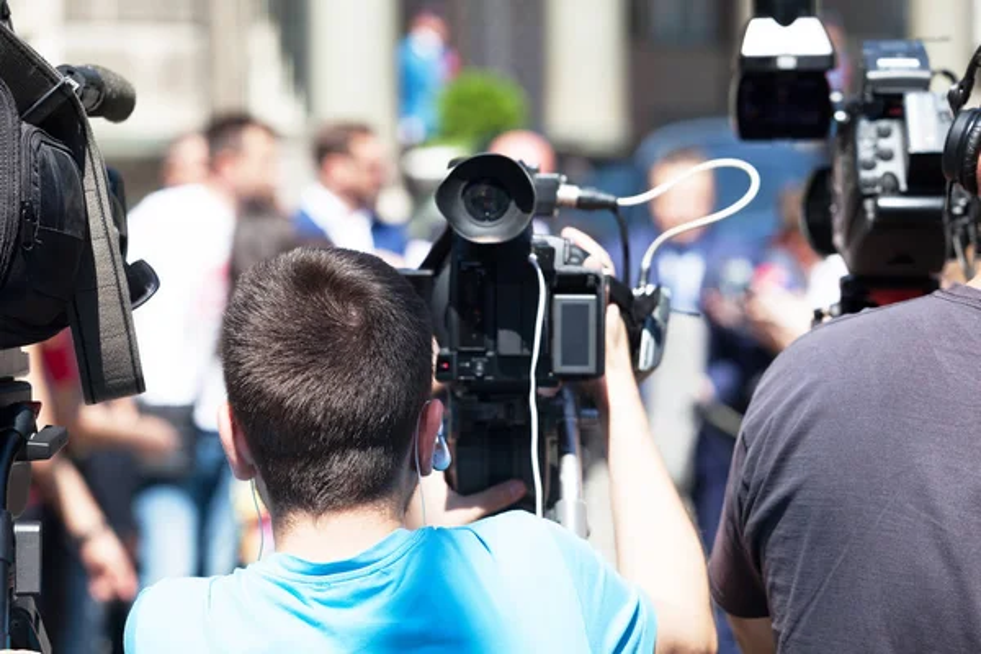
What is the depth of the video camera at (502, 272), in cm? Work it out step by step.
Edges: (501, 154), (501, 392)
Physical span ≈ 37.6 cm
Span in pixels = 392 − 154 = 238 px
Focal length ≈ 2480 px
Depth = focal length × physical span ÷ span in pixels = 2480 × 37.6 ÷ 238 = 391.8 cm
